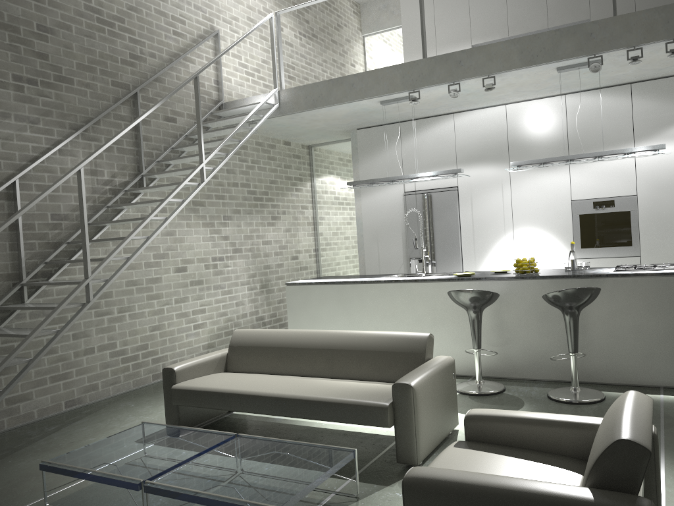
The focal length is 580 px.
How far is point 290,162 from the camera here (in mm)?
8967

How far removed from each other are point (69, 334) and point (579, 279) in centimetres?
473

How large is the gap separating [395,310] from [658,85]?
3873mm

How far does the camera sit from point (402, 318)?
605 cm

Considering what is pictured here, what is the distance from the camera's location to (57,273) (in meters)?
5.35

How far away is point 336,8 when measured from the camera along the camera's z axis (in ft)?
34.6

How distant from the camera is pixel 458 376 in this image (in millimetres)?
5801

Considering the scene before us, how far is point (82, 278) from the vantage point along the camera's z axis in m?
5.66

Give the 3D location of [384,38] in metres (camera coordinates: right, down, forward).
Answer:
(0.91, -4.13, 11.26)

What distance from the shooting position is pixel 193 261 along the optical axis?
7.01 m

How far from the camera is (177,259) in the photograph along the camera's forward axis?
267 inches

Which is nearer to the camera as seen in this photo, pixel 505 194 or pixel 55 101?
pixel 55 101

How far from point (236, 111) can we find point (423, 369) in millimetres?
4644

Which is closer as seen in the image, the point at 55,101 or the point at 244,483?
the point at 244,483

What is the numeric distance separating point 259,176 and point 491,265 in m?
3.40

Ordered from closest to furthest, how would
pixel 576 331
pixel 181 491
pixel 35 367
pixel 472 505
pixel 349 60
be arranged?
1. pixel 472 505
2. pixel 181 491
3. pixel 576 331
4. pixel 35 367
5. pixel 349 60

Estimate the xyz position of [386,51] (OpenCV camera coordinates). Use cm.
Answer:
(95, -388, 1125)

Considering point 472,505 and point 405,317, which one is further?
point 405,317

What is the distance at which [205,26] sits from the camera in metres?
7.39

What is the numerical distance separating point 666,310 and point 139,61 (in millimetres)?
5774

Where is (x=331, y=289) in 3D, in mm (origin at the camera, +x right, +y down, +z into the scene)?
(-62, 404, 6448)

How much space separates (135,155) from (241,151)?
1.87m

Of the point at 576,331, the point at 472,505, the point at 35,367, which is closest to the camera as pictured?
the point at 472,505
